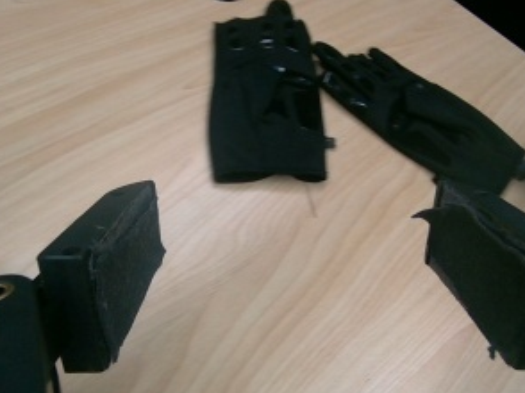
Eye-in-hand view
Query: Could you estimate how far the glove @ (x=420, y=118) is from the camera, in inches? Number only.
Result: 14.0
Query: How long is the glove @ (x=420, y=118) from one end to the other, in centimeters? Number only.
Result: 21.3
